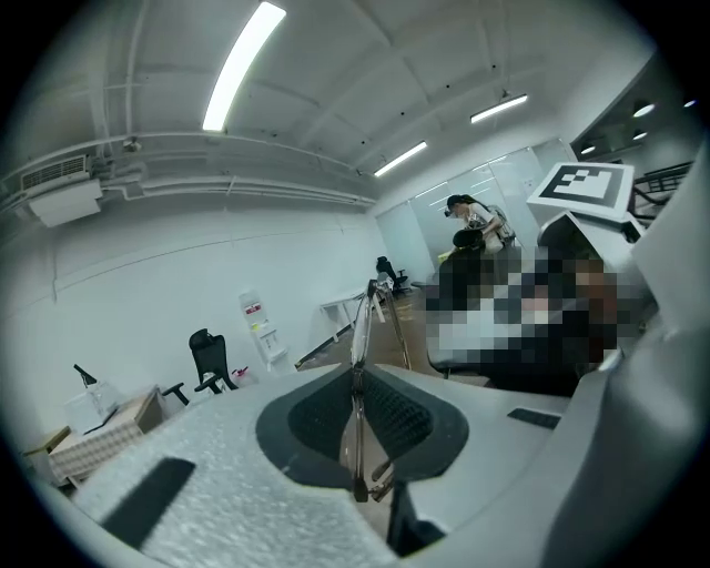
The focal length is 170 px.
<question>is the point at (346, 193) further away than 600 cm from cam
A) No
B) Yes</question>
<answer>A) No</answer>
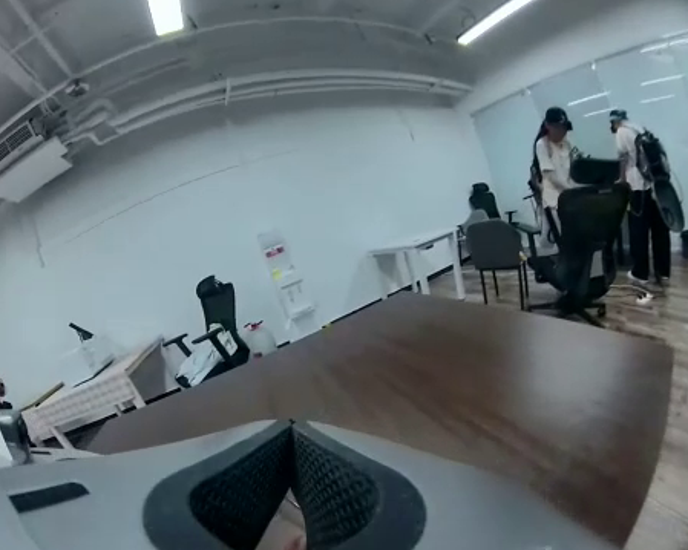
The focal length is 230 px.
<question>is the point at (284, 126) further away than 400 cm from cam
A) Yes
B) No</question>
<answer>B) No</answer>
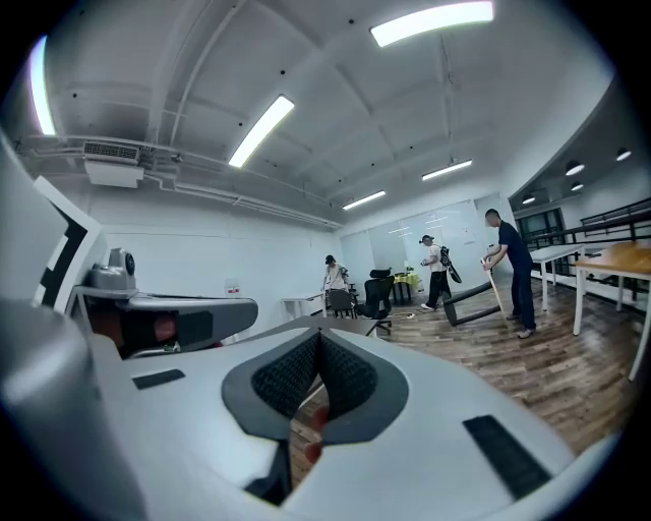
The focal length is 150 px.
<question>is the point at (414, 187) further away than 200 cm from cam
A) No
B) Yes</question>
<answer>B) Yes</answer>
